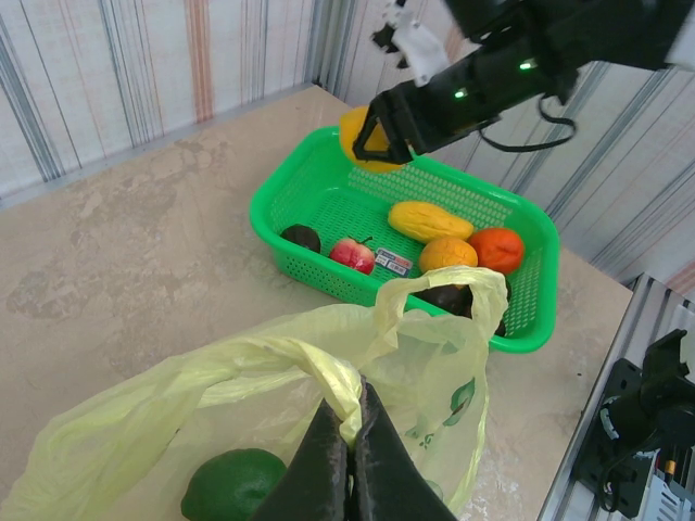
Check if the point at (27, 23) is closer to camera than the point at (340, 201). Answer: yep
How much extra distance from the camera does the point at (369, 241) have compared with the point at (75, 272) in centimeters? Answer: 12.2
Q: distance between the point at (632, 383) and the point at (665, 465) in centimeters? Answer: 9.6
